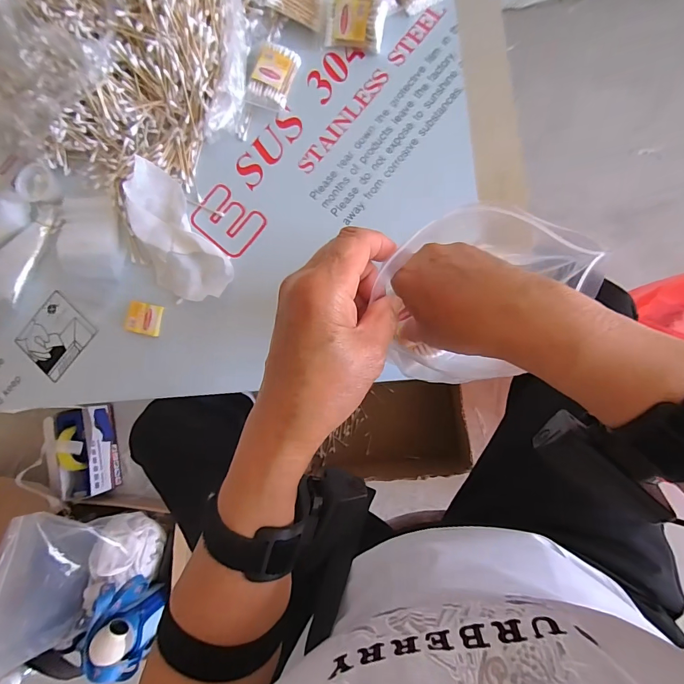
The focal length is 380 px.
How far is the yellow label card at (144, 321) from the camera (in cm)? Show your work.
Edge pixels: (125, 316), (161, 323)
Physical span ≈ 4.8 cm
Apparent span = √((161 − 125)² + (323 − 316)²) = 37 px
Distance from the camera = focal length × physical span ÷ apparent span = 380 × 4.8 ÷ 37 = 49.3 cm
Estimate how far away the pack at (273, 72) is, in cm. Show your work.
Edge pixels: (283, 46), (261, 107)
Physical span ≈ 8.4 cm
Apparent span = √((283 − 261)² + (107 − 46)²) = 65 px
Distance from the camera = focal length × physical span ÷ apparent span = 380 × 8.4 ÷ 65 = 49.1 cm
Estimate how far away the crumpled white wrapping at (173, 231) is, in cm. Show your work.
Edge pixels: (134, 159), (222, 293)
Physical span ≈ 20.7 cm
Apparent span = √((222 − 134)² + (293 − 159)²) = 160 px
Distance from the camera = focal length × physical span ÷ apparent span = 380 × 20.7 ÷ 160 = 49.2 cm
